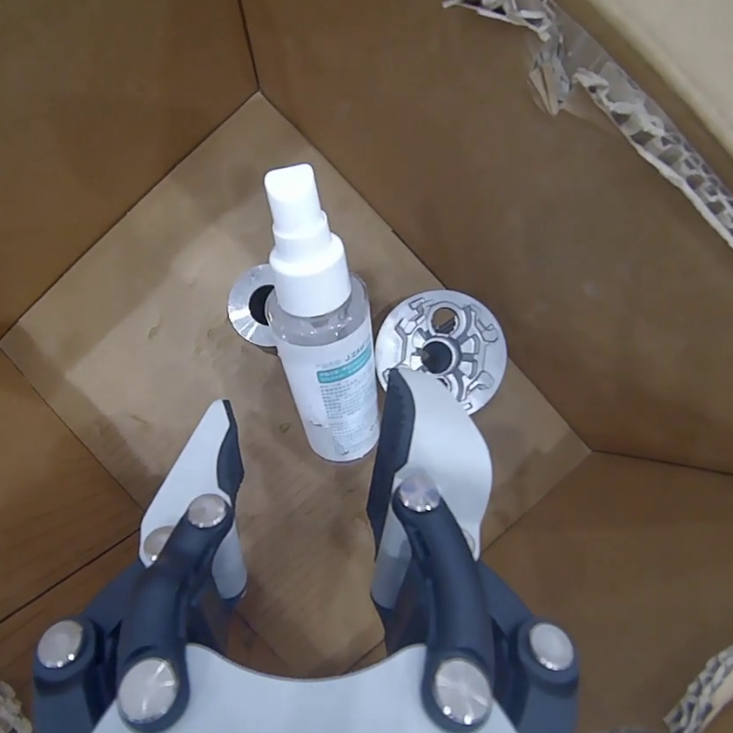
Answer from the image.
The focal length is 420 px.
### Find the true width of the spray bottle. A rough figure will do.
4 cm.

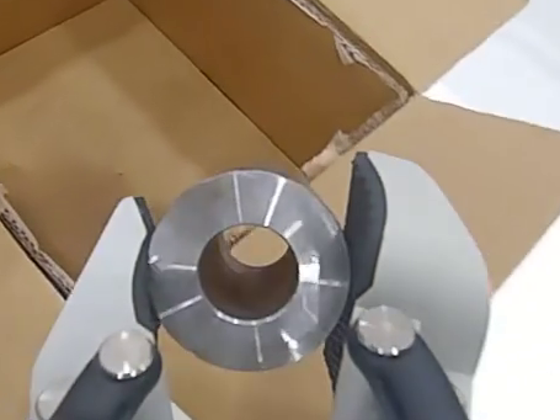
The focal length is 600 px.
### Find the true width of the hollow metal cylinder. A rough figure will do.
4 cm.

